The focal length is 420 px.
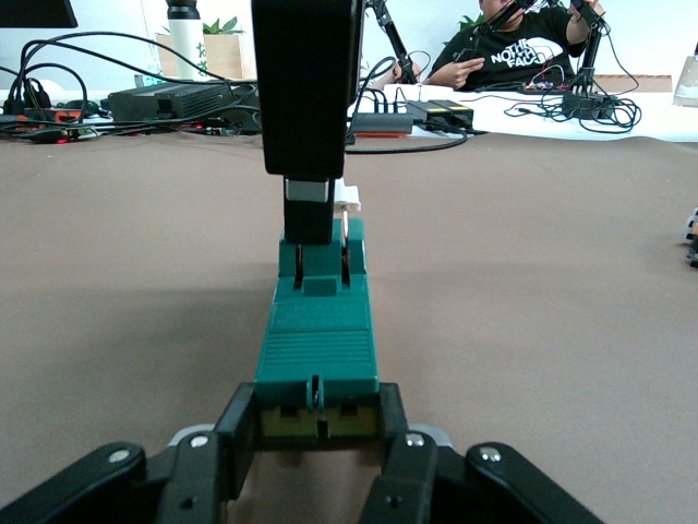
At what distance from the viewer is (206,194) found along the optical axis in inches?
15.62

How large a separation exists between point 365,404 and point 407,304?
0.313 feet

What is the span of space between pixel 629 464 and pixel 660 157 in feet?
1.625

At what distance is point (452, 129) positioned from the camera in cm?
65.2

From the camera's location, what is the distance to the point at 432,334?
210 mm

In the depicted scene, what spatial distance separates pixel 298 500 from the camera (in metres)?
0.135

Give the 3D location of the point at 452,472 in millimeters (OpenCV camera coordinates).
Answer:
(26, 54, 111)

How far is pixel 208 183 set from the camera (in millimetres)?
427

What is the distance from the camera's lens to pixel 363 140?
0.602 m

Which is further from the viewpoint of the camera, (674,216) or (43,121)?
(43,121)

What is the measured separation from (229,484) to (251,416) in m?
0.027

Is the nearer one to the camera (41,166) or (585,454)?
(585,454)

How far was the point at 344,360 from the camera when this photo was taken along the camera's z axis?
14.9 cm

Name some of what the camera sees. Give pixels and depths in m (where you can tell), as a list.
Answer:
- black T-shirt (524, 56)
- cluttered white bench (513, 110): 0.830 m

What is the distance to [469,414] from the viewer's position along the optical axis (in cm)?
16.6

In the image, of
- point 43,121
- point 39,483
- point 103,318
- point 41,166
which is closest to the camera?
point 39,483

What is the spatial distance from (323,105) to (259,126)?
0.516 metres

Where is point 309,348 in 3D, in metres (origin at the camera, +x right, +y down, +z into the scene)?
(-0.016, 0.030, 0.156)
